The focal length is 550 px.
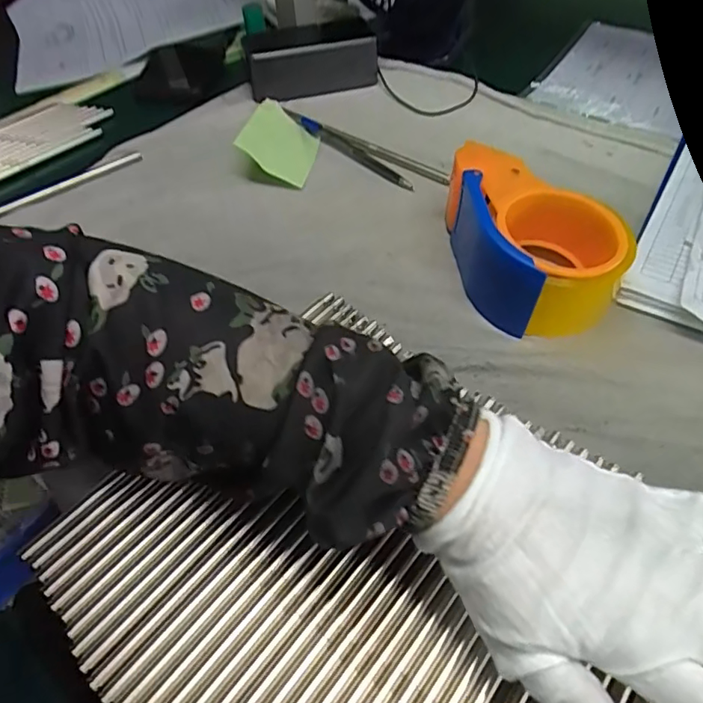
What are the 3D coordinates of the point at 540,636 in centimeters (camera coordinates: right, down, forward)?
(6.5, 9.8, 18.9)

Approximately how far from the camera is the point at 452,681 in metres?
0.225

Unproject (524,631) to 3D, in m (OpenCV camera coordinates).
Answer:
(0.060, 0.097, 0.190)

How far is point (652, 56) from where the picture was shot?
0.601 meters

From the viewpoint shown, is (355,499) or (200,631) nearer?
(355,499)

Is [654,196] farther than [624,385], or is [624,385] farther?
[654,196]

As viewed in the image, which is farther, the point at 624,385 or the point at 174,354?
the point at 624,385

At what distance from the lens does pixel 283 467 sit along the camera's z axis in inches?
8.03

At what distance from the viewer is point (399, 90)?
1.796ft

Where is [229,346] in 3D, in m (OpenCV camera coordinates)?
(-0.044, -0.002, 0.197)

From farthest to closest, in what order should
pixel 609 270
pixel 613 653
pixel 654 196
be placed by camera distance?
pixel 654 196 → pixel 609 270 → pixel 613 653

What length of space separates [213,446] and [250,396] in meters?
0.028

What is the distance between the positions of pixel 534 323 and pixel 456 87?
321mm

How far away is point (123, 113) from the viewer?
59.0 centimetres

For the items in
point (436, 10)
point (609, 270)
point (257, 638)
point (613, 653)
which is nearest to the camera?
point (613, 653)

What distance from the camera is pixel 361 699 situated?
0.732 feet

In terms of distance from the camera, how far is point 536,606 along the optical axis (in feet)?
0.629

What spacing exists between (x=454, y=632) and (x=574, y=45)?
0.652m

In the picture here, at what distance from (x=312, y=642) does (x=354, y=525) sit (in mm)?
79

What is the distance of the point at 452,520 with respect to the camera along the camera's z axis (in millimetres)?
199

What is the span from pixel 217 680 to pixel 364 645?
6.3cm

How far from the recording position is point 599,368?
1.087 feet

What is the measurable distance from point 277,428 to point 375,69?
0.504m
